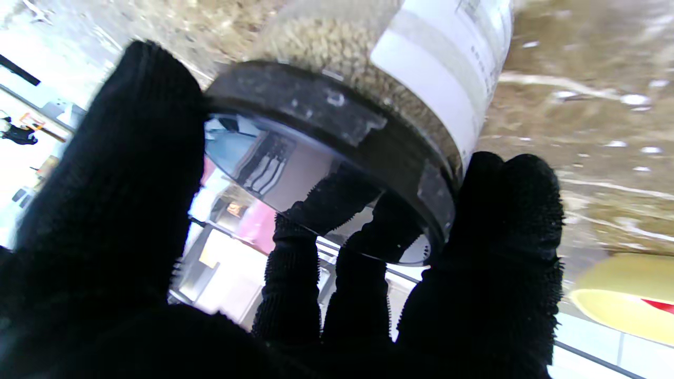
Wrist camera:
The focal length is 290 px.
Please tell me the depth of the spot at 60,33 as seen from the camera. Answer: 30.9 cm
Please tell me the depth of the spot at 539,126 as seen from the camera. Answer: 14.0 cm
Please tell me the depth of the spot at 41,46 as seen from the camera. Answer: 37.1 cm
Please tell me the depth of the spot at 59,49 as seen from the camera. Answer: 35.3 cm
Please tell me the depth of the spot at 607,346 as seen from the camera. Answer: 42.5 cm
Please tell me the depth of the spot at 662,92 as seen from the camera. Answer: 10.3 cm
